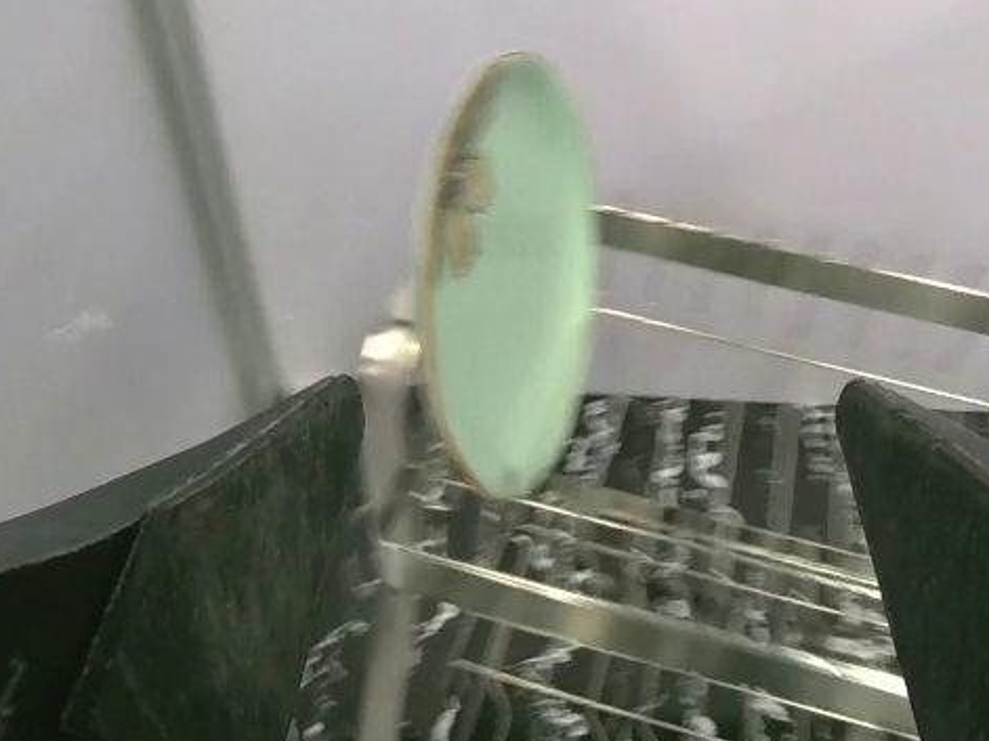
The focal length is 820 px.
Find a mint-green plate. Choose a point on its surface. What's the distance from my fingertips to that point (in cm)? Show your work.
Where the fingertips would meet: at (605, 399), depth ≈ 14.9 cm
Mint-green plate: at (509, 263), depth ≈ 38.2 cm
Forward = object depth - fingertip depth = 38.2 - 14.9 = 23.3 cm
Right of the fingertips ≈ -4.8 cm
Down from the fingertips ≈ -3.3 cm
Total distance = √(forward² + right² + down²) = √(23.3² + (-4.8)² + (-3.3)²) = 24.0 cm
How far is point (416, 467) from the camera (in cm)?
33.9
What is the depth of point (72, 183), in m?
0.485
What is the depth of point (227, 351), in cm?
74.3
